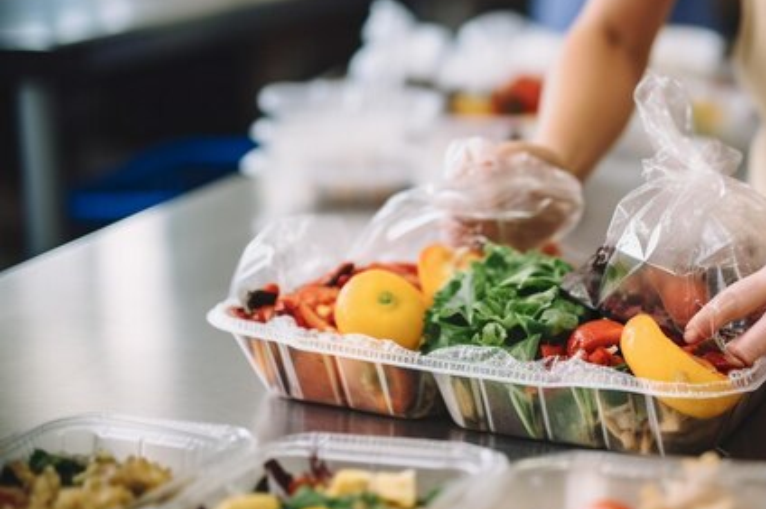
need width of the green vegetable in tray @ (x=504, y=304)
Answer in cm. 11.3 cm
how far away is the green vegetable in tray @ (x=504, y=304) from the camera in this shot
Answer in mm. 1527 mm
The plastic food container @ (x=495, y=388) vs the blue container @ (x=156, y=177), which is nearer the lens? the plastic food container
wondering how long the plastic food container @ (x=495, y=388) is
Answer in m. 0.376 m
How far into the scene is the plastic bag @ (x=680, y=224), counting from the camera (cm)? 154.3 cm
